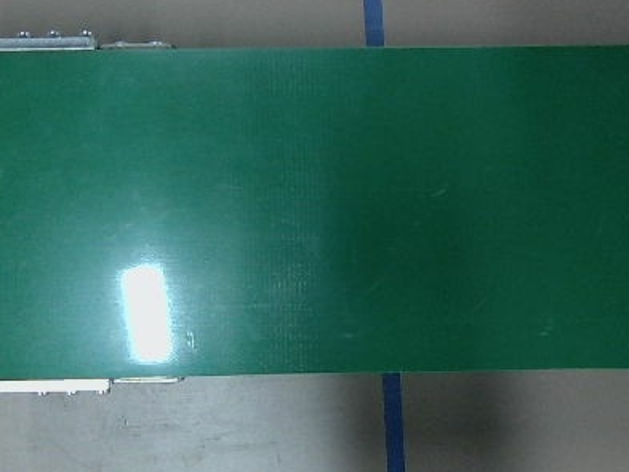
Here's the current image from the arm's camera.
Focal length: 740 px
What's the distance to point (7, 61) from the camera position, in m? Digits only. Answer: 0.339
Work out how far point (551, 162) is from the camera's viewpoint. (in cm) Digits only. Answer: 34.7
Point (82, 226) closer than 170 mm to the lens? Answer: No.
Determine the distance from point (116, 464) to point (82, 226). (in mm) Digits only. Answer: 154
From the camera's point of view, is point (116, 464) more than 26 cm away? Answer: Yes.
